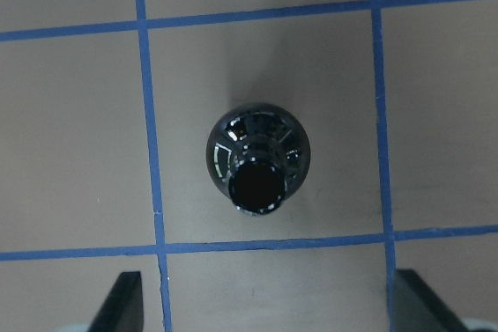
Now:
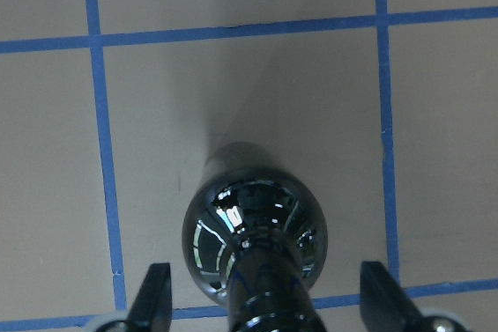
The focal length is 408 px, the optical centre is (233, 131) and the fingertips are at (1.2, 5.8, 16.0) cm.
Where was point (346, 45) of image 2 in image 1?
[345, 25]
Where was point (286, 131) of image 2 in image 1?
[295, 96]
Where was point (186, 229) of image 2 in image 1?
[209, 154]
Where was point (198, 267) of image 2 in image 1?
[220, 177]
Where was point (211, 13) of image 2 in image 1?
[234, 1]
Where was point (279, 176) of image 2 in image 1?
[280, 111]
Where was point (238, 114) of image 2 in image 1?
[255, 82]
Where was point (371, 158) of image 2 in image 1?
[366, 119]
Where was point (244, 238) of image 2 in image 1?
[245, 143]
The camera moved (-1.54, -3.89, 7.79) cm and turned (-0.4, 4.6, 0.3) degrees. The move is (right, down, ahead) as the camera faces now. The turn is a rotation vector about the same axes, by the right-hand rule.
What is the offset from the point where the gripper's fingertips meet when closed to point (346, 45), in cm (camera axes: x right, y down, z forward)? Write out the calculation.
In image 1: (345, 25)
Lens distortion: small
With the camera's turn undone = (345, 25) rotated by (0.4, -4.6, -0.3) degrees = (310, 23)
Disparity in x = 310 - 346 = -36 px
Pixels from centre = 310 - 233 = 77 px
Depth = (focal length * move right - pixels from centre * move ahead) / disparity = (408 * (-1.54) - 77 * 7.79) / (-36) = (-628.32 - 599.83) / (-36) = -1228.15 / (-36) = 34.1 cm
Right of the camera = (x - centre x) * depth / focal length = (346 - 233) * 34.1 / 408 = 9.4 cm
Down from the camera = (y - centre y) * depth / focal length = (45 - 131) * 34.1 / 408 = -7.2 cm
Offset = (right, down, depth) - fingertips = (9.4, -7.2, 34.1) - (1.2, 5.8, 16.0) = (8.2, -13.0, 18.1) cm
Would the fingertips close on that exact spot? no
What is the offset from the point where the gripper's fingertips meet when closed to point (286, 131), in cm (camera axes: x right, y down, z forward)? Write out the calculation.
In image 1: (295, 96)
Lens distortion: small
With the camera's turn undone = (295, 96) rotated by (0.4, -4.6, -0.3) degrees = (262, 93)
Disparity in y = 93 - 131 = -38 px
Pixels from centre = 93 - 131 = -38 px
Depth = (focal length * move down - pixels from centre * move ahead) / disparity = (408 * (-3.89) - (-38) * 7.79) / (-38) = (-1587.12 - (-296.02)) / (-38) = -1291.1 / (-38) = 34.0 cm
Right of the camera = (x - centre x) * depth / focal length = (286 - 233) * 34.0 / 408 = 4.4 cm
Down from the camera = (y - centre y) * depth / focal length = (131 - 131) * 34.0 / 408 = 0.0 cm
Offset = (right, down, depth) - fingertips = (4.4, 0.0, 34.0) - (1.2, 5.8, 16.0) = (3.2, -5.8, 18.0) cm
Would the fingertips close on that exact spot? no
